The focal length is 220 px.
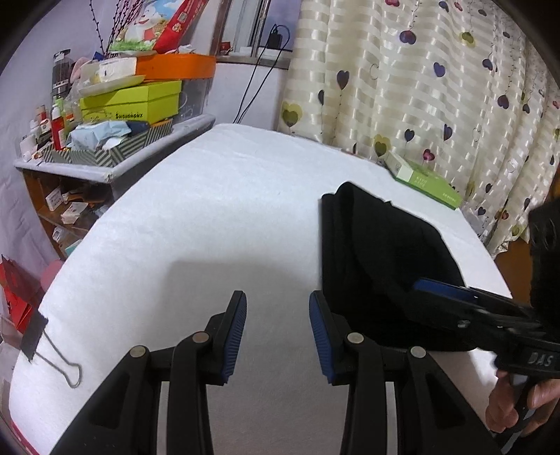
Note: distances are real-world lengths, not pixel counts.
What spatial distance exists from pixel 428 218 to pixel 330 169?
9.18 inches

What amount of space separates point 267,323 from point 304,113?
548 millimetres

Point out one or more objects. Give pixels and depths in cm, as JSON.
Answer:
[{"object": "green box", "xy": [424, 182], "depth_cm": 45.6}, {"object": "heart-print curtain", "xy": [420, 88], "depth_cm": 41.7}]

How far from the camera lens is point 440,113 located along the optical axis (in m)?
0.448

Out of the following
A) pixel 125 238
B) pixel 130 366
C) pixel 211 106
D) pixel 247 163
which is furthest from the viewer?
pixel 211 106

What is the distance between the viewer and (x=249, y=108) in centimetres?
61.8

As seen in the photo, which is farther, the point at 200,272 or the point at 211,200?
the point at 211,200

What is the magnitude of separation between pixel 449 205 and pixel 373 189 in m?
0.318

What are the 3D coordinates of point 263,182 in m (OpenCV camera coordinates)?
(-0.019, -0.084, 0.305)

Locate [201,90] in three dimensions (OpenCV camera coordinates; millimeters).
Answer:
(-242, -485, 539)

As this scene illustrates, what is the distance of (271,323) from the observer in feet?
0.513

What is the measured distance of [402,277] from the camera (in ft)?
0.675

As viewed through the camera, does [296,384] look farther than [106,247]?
No

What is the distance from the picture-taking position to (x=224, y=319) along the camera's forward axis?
0.090 m

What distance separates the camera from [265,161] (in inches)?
14.34

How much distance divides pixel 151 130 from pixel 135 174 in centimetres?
10.1

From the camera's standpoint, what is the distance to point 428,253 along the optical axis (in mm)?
245

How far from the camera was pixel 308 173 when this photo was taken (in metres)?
0.363
